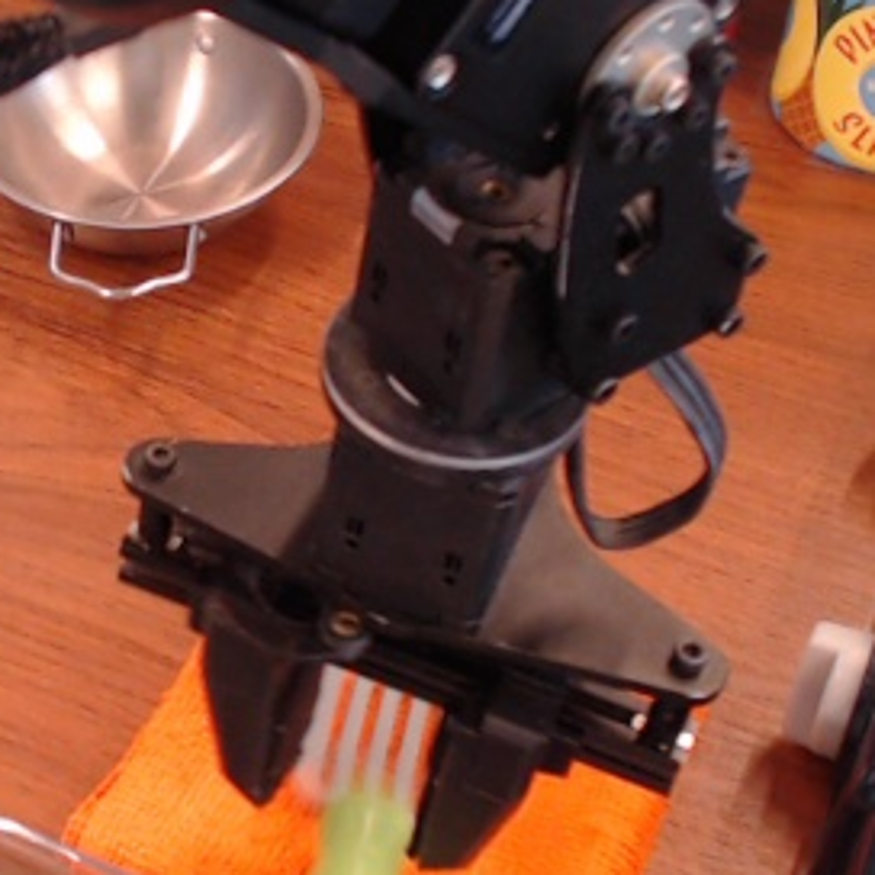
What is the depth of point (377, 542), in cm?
29.9
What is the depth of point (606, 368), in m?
0.261
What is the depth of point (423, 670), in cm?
32.6
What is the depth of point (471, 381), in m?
0.263
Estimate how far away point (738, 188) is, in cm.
26.6
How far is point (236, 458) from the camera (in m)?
0.328
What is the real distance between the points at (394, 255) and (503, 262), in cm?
2.3
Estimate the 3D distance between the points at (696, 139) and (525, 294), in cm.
3.0
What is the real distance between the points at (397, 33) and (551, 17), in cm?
1.6
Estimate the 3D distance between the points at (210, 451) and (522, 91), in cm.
12.9
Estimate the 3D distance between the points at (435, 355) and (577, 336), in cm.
2.4
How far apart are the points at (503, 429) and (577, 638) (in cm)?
5.1
